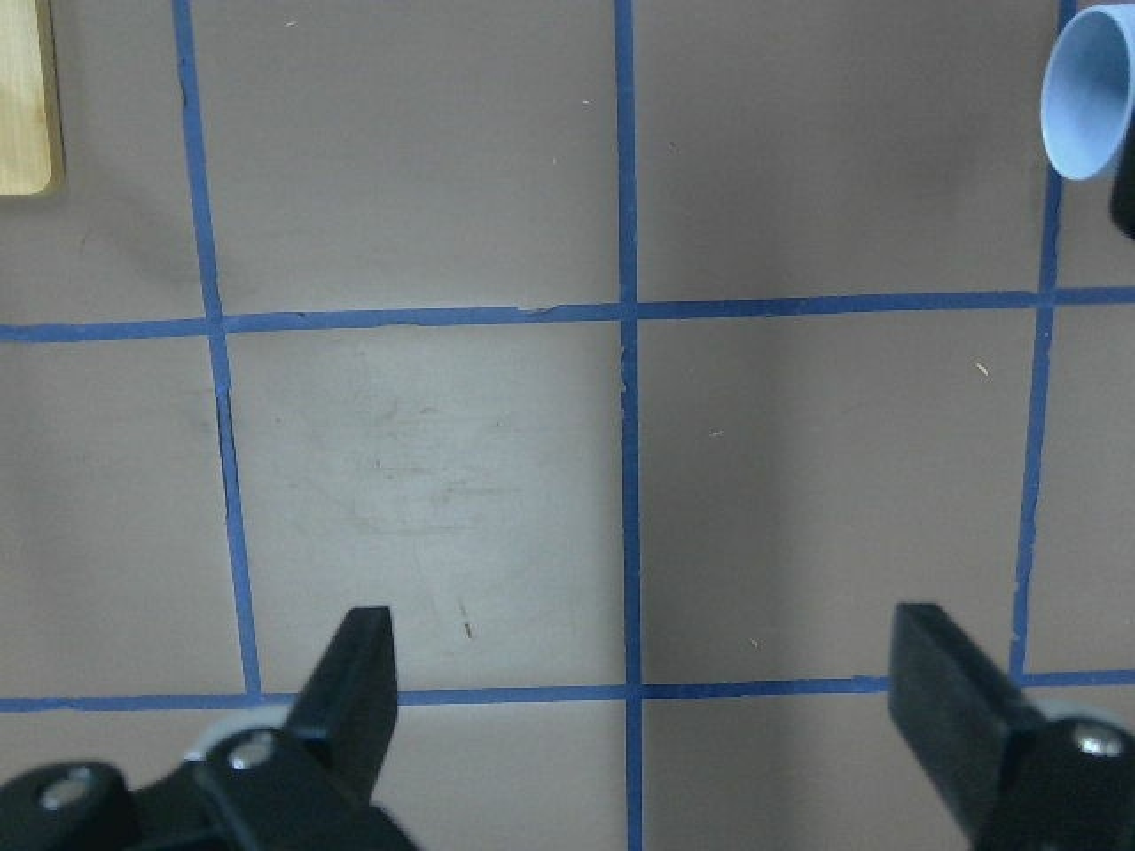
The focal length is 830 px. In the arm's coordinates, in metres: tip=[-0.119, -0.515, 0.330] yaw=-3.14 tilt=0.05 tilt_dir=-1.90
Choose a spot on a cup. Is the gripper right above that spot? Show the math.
Cup: at (1089, 75)
Spot straight below the gripper: (606, 398)
Offset right in the picture ≈ 0.220 m
Offset up in the picture ≈ 0.156 m
Picture right, in the arm's axes = (cos(yaw), sin(yaw)) = (cos(-3.14), sin(-3.14)) = (-1.000, -0.002)
Picture up, in the arm's axes = (-sin(yaw), cos(yaw)) = (0.002, -1.000)
Move = offset right × picture right + offset up × picture up = 0.220 × (-1.000, -0.002) + 0.156 × (0.002, -1.000) = (-0.220, -0.156) m
Target = tip + move = (-0.119, -0.515) + (-0.220, -0.156) = (-0.339, -0.671) m
Length of the move = √((-0.220)² + (-0.156)²) = 0.270 m
Lined up (within 0.02 m)? 0.270 ≥ 0.02, so no
